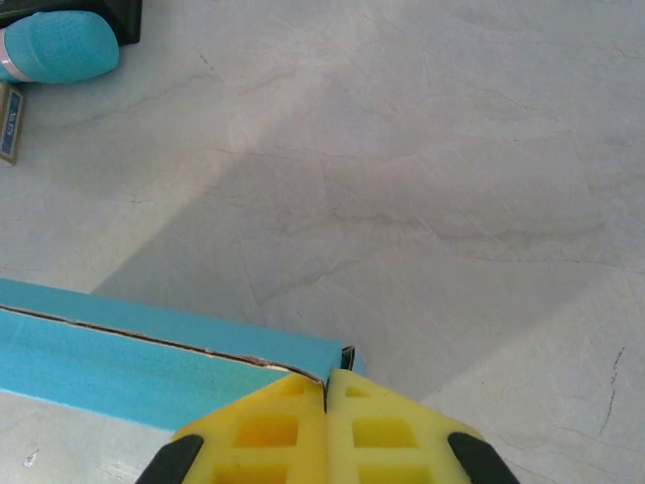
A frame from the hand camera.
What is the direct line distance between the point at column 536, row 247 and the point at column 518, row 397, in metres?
0.082
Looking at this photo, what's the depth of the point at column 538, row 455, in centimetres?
19.8
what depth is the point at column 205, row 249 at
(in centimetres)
25.1
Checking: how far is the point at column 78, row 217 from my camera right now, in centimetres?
27.1
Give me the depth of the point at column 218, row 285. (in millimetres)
244
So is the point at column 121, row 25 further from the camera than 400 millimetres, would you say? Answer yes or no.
no
